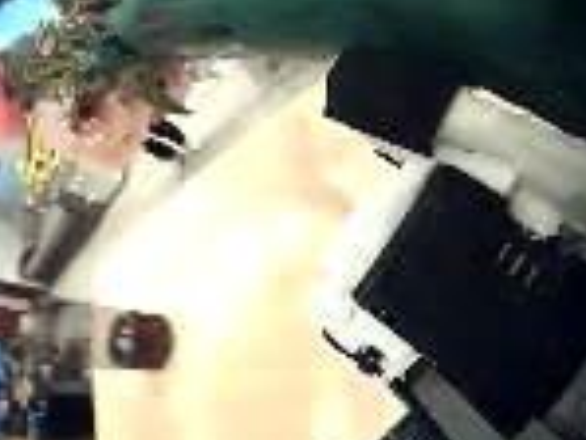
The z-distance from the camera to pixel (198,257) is 0.546 m.
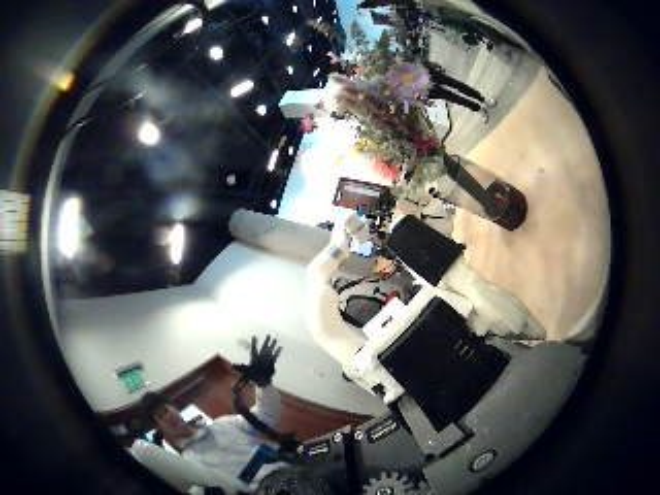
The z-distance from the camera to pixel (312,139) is 4.028 m.
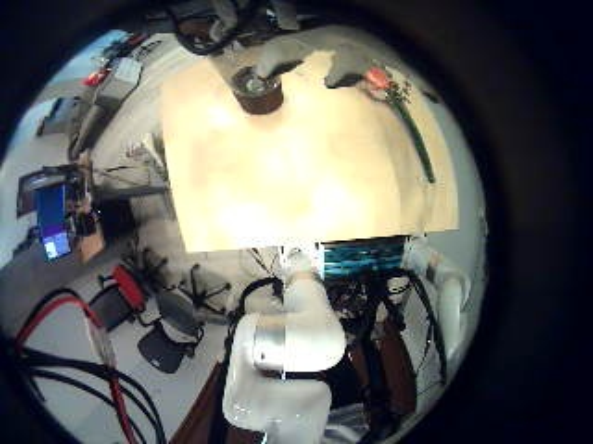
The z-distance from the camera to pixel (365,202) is 0.269 m.
